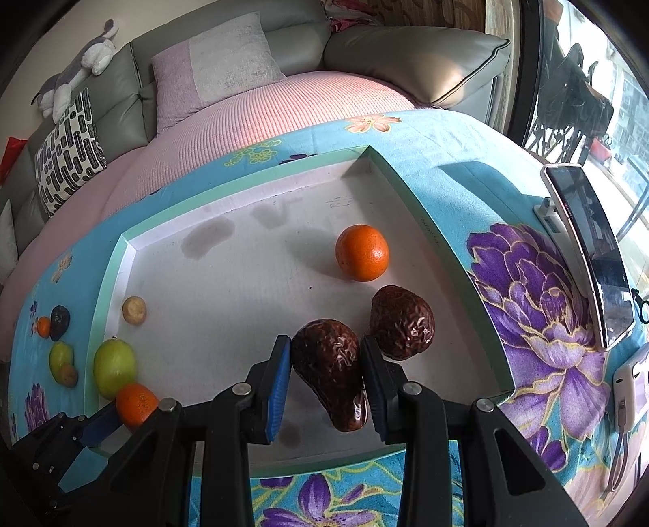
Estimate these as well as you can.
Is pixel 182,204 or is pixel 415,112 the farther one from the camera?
Pixel 415,112.
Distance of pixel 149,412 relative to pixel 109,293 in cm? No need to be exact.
Approx. 15 cm.
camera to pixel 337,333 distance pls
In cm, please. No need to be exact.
Approx. 11 cm.
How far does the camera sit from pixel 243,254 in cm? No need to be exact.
Approx. 20 cm.
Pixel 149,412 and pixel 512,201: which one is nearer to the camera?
Pixel 149,412.
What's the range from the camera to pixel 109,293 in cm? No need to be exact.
Approx. 18 cm.
